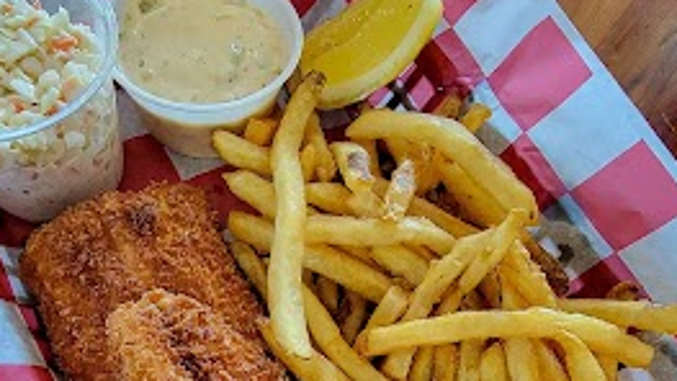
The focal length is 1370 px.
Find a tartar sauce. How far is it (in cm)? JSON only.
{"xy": [196, 39], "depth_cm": 51.8}
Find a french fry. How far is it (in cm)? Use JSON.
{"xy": [510, 328], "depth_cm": 43.6}
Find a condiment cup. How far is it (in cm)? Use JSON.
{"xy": [212, 114], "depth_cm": 50.0}
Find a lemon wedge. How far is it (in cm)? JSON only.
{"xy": [374, 37], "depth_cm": 49.3}
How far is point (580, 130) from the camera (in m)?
0.488
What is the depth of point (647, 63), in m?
0.582
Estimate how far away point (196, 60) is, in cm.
51.4
